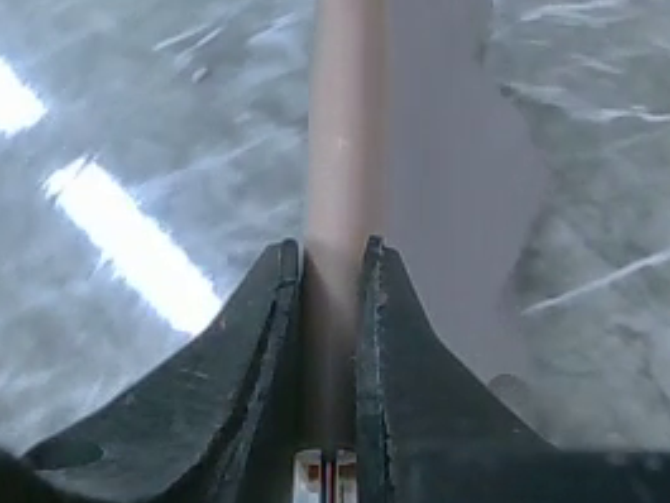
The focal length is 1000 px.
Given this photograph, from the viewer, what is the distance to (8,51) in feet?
1.395

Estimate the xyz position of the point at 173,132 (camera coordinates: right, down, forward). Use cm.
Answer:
(-6.7, -5.0, 41.4)

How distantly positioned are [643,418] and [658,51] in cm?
14.2

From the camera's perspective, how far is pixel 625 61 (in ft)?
1.253

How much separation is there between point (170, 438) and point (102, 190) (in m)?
0.352

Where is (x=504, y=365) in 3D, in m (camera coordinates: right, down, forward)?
(0.066, 0.043, 0.391)

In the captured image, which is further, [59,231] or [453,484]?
[59,231]

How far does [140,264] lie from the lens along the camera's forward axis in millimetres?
418

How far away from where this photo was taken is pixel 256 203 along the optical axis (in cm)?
40.9

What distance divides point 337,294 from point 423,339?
0.022m

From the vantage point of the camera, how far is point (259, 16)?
0.406m

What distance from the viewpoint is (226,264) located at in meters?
0.412

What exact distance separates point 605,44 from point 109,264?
22.1 centimetres

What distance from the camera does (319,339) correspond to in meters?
0.115

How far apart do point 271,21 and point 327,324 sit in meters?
0.309

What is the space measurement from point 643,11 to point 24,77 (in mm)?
259

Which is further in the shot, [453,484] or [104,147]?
[104,147]

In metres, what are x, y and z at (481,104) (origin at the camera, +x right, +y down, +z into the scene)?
(0.057, -0.058, 0.385)

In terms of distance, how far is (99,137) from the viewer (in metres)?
0.419

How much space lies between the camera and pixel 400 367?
0.098 metres
